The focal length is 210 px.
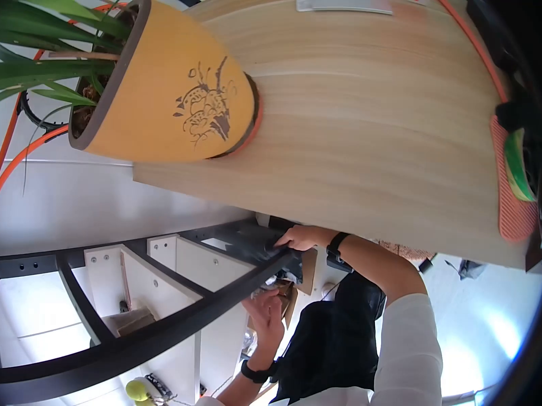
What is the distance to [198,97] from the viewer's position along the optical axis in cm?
13.1

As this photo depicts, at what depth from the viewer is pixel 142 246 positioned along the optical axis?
16.71 inches

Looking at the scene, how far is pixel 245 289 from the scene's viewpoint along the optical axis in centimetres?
36.3

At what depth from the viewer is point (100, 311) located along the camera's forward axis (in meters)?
0.291

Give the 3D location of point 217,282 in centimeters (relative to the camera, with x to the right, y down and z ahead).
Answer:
(-11.7, 18.3, 44.0)

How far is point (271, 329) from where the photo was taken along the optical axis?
1.144 feet

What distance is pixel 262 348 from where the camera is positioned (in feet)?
1.103

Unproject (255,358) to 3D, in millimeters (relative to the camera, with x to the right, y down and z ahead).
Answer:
(-17, 311, 329)

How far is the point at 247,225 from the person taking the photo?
35.04 inches

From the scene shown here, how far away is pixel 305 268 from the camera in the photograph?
74.7 cm

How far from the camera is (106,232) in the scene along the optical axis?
32.9 centimetres
